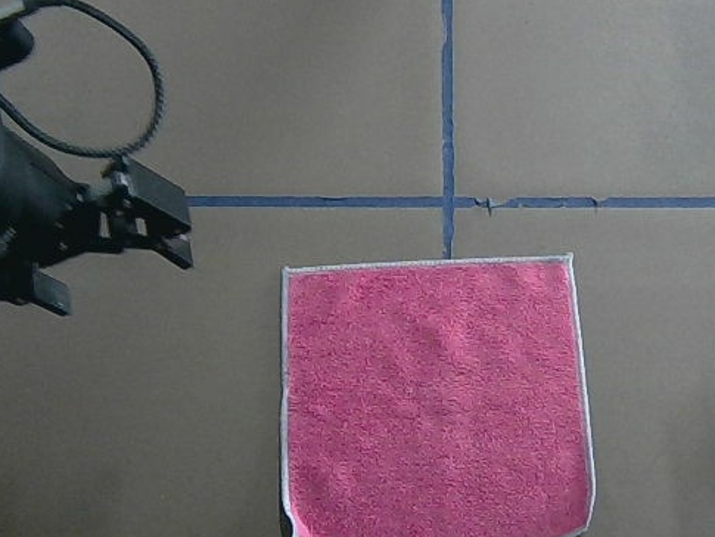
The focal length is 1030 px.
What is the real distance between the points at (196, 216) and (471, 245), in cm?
23.9
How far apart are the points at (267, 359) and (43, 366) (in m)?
0.183
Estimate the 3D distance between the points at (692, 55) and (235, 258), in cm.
45.5
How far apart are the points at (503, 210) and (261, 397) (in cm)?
26.0
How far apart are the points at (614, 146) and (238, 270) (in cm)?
34.8
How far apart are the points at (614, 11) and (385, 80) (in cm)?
22.7
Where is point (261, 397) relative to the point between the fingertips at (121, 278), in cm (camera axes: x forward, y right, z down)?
14.9, 6.3, 9.0
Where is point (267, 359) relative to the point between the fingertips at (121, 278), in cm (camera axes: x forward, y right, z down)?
16.3, 6.5, 5.9
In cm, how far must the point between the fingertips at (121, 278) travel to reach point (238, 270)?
19.2
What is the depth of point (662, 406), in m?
0.833
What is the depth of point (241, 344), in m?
0.852
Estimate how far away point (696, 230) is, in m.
0.891
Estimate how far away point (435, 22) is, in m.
0.965
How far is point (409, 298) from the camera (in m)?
0.861
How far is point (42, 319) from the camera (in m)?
0.855
